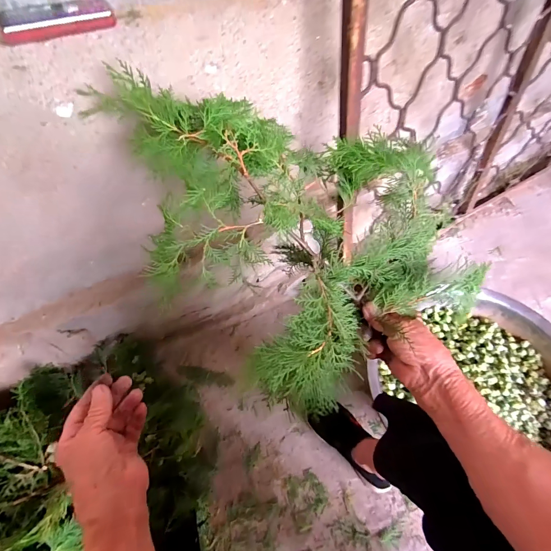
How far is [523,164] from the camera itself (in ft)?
3.721

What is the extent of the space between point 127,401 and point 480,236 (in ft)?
3.535

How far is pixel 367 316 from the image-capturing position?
0.394 meters

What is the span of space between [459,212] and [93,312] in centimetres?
105.4

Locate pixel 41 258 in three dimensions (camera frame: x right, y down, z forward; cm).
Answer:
(-41.9, -3.0, 58.3)

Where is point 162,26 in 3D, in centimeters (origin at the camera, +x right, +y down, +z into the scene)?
(-15.0, -33.0, 43.1)

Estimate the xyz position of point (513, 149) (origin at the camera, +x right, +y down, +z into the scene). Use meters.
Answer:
(0.791, -0.418, 1.080)

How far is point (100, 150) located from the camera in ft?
1.643

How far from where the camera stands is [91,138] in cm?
48.2

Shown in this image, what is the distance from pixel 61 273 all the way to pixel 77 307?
7.7 cm

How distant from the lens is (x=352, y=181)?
16.74 inches

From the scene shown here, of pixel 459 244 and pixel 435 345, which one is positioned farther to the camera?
pixel 459 244

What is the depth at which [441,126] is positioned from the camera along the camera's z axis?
902mm

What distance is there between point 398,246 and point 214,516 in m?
0.651

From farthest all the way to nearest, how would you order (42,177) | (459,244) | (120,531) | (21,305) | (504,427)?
(459,244), (21,305), (42,177), (504,427), (120,531)

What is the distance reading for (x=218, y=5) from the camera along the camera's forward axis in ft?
1.495

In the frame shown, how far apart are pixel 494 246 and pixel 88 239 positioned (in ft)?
3.652

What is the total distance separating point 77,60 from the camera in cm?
41.1

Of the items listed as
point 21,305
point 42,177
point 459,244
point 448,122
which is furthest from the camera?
point 459,244

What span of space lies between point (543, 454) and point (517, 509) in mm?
52

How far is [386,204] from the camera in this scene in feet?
1.335

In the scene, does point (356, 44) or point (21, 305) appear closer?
point (356, 44)

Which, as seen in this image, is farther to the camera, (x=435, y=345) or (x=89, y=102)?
(x=89, y=102)
